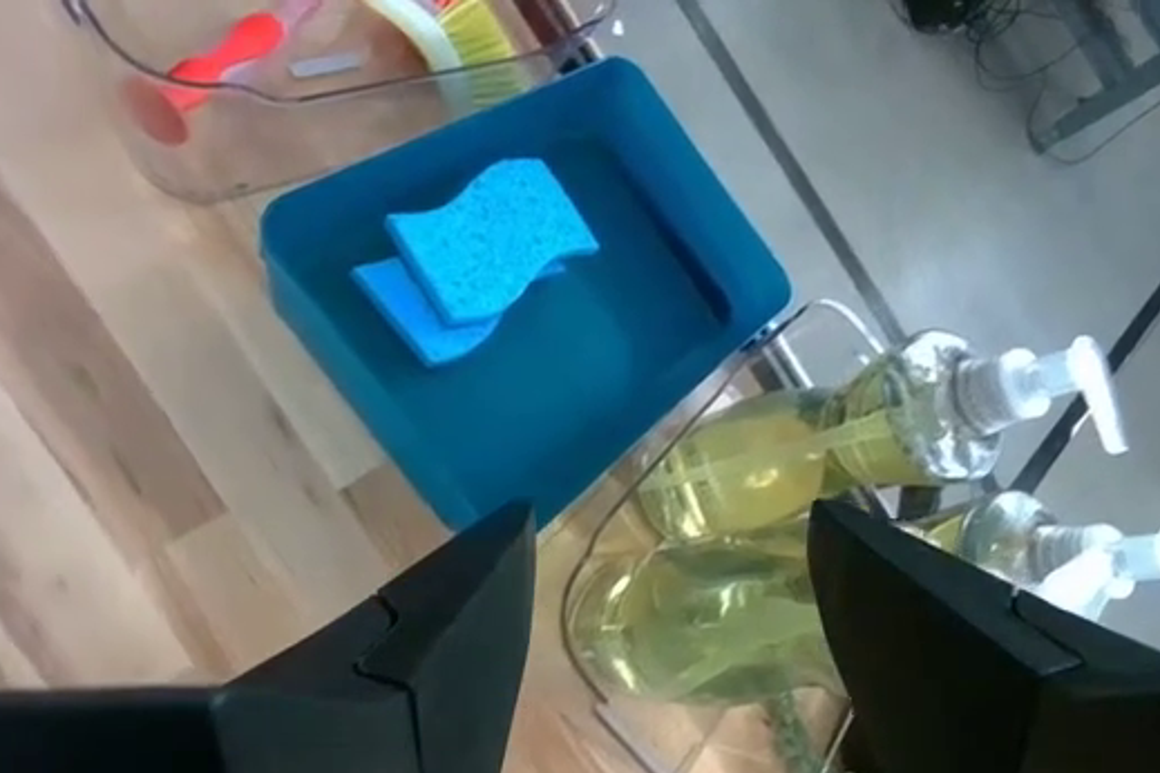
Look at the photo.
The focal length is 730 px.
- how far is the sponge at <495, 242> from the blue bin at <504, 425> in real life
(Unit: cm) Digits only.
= 10.0
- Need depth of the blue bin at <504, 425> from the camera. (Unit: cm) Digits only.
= 40.6
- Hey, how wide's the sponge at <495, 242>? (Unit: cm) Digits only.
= 6.1
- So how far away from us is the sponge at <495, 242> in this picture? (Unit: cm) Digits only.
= 38.9
